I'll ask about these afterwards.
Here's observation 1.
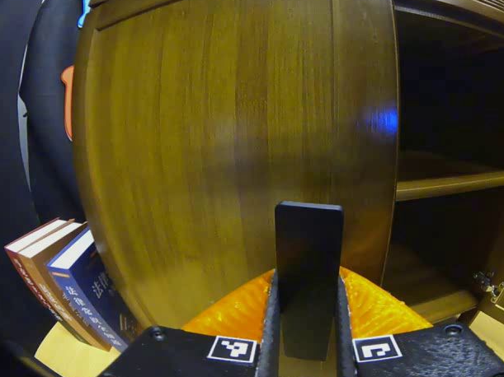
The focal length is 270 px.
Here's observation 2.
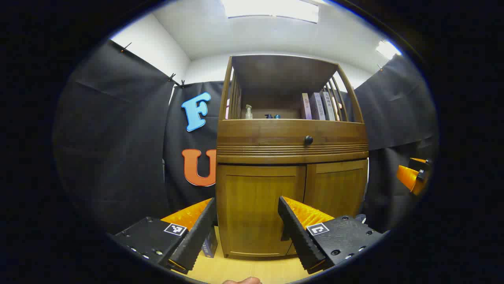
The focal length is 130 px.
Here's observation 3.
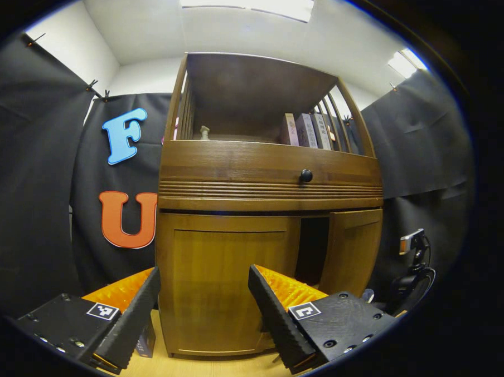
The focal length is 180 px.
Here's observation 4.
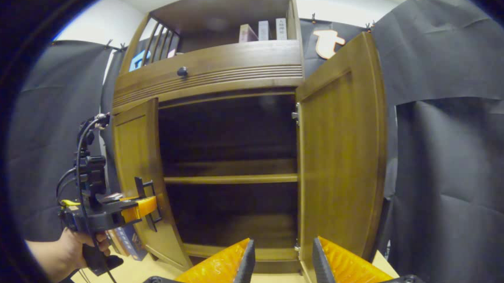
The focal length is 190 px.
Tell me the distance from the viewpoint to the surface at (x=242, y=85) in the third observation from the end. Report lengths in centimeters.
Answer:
About 69.0 cm
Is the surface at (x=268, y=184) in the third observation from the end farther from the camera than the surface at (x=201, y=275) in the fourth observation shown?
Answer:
Yes
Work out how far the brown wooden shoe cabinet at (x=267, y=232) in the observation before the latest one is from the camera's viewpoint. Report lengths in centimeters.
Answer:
About 31.3 cm
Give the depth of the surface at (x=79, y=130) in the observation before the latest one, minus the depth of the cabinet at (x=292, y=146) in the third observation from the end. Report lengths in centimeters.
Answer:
14.7 cm
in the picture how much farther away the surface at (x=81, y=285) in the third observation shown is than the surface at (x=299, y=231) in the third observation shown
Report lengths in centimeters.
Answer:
About 8.8 cm
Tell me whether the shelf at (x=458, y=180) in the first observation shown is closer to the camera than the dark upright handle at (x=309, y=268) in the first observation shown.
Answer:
No
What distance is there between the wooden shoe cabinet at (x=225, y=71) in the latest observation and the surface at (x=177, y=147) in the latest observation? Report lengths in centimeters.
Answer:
About 47.8 cm
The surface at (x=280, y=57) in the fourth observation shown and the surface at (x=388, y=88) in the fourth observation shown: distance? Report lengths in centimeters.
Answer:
About 77.5 cm
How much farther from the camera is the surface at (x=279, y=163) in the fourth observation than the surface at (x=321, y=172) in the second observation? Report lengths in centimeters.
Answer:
23.6 cm
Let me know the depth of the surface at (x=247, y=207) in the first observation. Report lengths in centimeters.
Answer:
About 17.1 cm
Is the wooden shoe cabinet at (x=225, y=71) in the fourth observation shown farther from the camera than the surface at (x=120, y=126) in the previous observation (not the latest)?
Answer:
No
